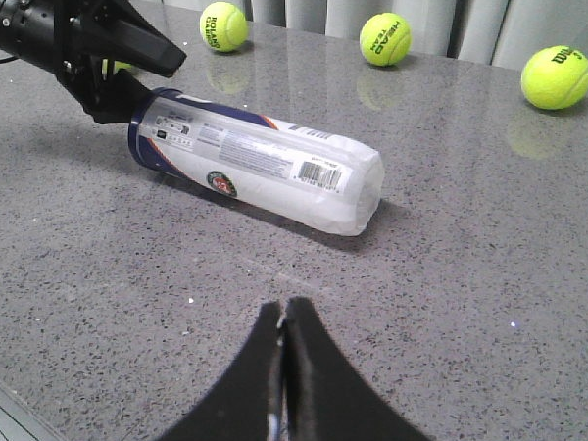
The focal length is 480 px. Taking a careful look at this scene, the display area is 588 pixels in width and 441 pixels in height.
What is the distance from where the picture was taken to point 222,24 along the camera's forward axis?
662 mm

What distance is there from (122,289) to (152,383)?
85 mm

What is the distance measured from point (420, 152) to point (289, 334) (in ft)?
1.366

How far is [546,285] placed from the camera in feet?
1.119

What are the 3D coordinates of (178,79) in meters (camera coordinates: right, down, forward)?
(-0.152, -0.186, 0.633)

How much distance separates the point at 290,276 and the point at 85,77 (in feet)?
0.758

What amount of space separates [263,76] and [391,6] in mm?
223

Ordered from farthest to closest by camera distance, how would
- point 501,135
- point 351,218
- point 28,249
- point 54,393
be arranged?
point 501,135
point 28,249
point 351,218
point 54,393

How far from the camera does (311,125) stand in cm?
53.0

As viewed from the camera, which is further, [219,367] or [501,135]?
[501,135]

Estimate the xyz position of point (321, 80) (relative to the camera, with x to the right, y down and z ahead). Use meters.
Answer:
(0.036, -0.181, 0.621)

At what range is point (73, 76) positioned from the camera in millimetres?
379

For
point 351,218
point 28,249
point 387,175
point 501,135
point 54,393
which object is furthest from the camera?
point 501,135

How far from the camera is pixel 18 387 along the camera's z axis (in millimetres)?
288

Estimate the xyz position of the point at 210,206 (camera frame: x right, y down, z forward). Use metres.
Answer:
(-0.073, -0.012, 0.420)

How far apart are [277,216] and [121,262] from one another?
129 mm

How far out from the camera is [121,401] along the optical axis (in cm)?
28.0

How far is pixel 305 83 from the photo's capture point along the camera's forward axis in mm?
614

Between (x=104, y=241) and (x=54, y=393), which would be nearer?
(x=54, y=393)

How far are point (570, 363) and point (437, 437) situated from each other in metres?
0.099

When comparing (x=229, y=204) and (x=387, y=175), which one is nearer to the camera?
(x=229, y=204)

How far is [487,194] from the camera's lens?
16.68 inches

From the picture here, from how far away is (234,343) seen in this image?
12.16 inches
